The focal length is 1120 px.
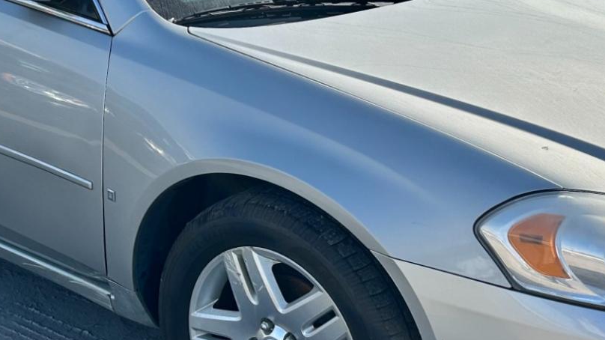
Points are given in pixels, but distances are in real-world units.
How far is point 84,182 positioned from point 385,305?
914 millimetres

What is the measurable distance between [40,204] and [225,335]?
0.67 m

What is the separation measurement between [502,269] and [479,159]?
0.77 ft

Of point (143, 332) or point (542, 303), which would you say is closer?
point (542, 303)

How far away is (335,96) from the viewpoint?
2.45m

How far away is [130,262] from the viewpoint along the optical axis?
282 cm

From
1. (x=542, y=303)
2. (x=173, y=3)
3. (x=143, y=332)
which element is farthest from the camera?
(x=143, y=332)

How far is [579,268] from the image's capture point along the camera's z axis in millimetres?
2176

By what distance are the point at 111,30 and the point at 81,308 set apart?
1.14 meters

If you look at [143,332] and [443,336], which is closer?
[443,336]

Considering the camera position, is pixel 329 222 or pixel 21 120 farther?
pixel 21 120

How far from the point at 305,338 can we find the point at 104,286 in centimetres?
69

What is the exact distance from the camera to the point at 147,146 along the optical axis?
2654 millimetres

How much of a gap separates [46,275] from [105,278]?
0.27m

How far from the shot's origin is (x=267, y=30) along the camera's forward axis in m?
2.76

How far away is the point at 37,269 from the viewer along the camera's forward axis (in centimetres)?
314

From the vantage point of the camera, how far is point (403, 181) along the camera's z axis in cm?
230

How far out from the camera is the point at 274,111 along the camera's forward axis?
8.11ft

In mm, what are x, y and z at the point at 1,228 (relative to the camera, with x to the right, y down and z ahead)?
(-846, 163, 3165)

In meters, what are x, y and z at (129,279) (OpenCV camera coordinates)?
(-0.44, 0.28, 2.86)

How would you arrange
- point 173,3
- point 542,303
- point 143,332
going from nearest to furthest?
point 542,303
point 173,3
point 143,332

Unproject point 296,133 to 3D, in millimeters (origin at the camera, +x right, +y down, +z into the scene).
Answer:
(-14, -79, 2426)

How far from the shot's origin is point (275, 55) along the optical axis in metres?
2.61
